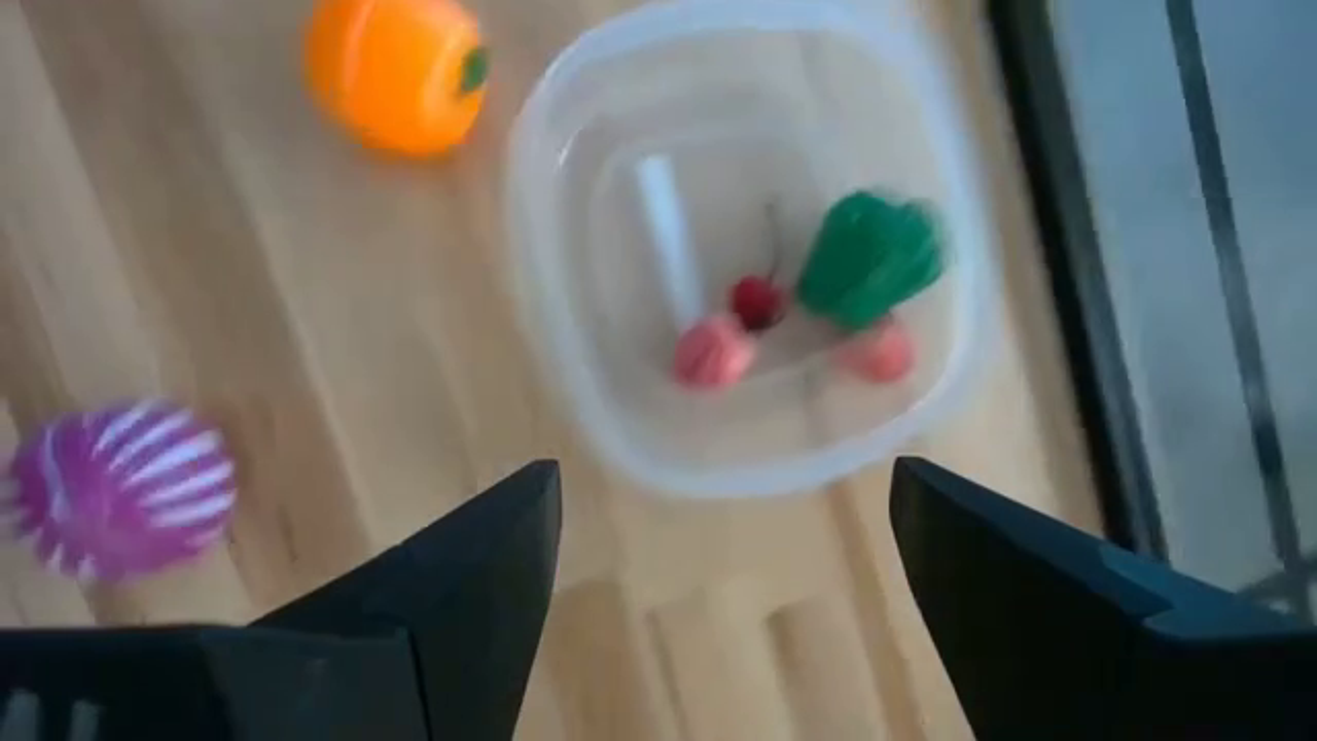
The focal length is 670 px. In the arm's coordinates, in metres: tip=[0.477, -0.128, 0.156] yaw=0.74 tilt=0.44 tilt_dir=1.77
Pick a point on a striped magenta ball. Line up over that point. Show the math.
Striped magenta ball: at (120, 488)
Spot straight below the gripper: (605, 427)
Offset right in the image ≈ -0.144 m
Offset up in the image ≈ -0.014 m
Image right, in the arm's axes = (cos(yaw), sin(yaw)) = (cos(0.74), sin(0.74)) = (0.738, 0.674)
Image up, in the arm's axes = (-sin(yaw), cos(yaw)) = (-0.674, 0.738)
Move = offset right × image right + offset up × image up = -0.144 × (0.738, 0.674) + (-0.014) × (-0.674, 0.738) = (-0.097, -0.107) m
Goal = tip + move = (0.477, -0.128) + (-0.097, -0.107) = (0.380, -0.235) m
Length of the move = √((-0.097)² + (-0.107)²) = 0.144 m
Lined up already (within 0.02 m)? 0.144 ≥ 0.02, so no
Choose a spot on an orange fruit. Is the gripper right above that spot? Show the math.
Orange fruit: at (392, 75)
Spot straight below the gripper: (605, 427)
Offset right in the image ≈ -0.072 m
Offset up in the image ≈ 0.111 m
Image right, in the arm's axes = (cos(yaw), sin(yaw)) = (cos(0.74), sin(0.74)) = (0.738, 0.674)
Image up, in the arm's axes = (-sin(yaw), cos(yaw)) = (-0.674, 0.738)
Move = offset right × image right + offset up × image up = -0.072 × (0.738, 0.674) + 0.111 × (-0.674, 0.738) = (-0.128, 0.033) m
Goal = tip + move = (0.477, -0.128) + (-0.128, 0.033) = (0.349, -0.095) m
Length of the move = √((-0.128)² + 0.033²) = 0.132 m
Lined up (within 0.02 m)? 0.132 ≥ 0.02, so no
